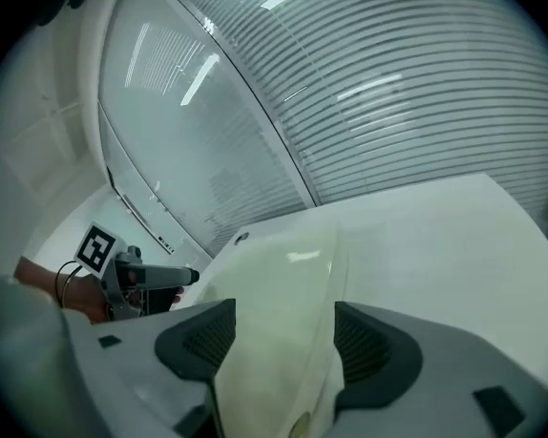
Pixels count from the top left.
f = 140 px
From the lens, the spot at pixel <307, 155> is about 37.6 centimeters away.
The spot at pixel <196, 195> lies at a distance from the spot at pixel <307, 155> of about 61.0 centimeters.
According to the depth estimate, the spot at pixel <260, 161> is 44.8 centimeters from the camera.
